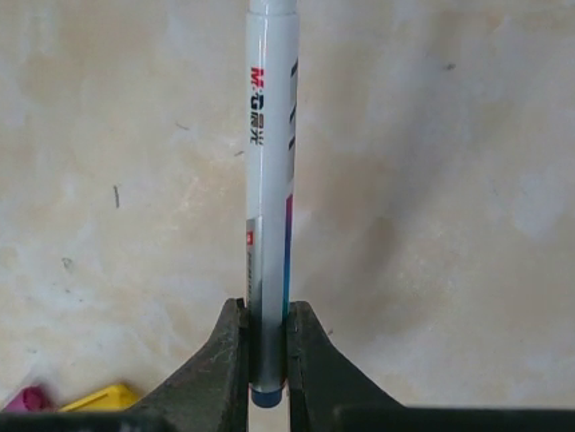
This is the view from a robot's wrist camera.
**Question:** Which one's nearer, the spot at pixel x=67, y=59 or the spot at pixel x=260, y=4? Format: JSON
**Answer:** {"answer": "spot at pixel x=260, y=4"}

**Question:** Range to the spot at pixel x=432, y=4? (in m) Format: JSON
**Answer:** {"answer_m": 0.148}

**Question:** How far off is the spot at pixel x=167, y=71 from whoever took this picture? (in m) Format: JSON
**Answer:** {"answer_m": 0.161}

**Question:** Can you tell how far the spot at pixel x=308, y=146 is from the camera? (in m) Format: JSON
**Answer:** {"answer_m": 0.161}

**Question:** From where this photo was taken, how far away is the spot at pixel x=80, y=385? (in m) Format: JSON
**Answer:** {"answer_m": 0.191}

**Question:** How far does the spot at pixel x=67, y=59 sit from the spot at pixel x=321, y=137? (in m) Format: JSON
**Answer:** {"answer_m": 0.082}

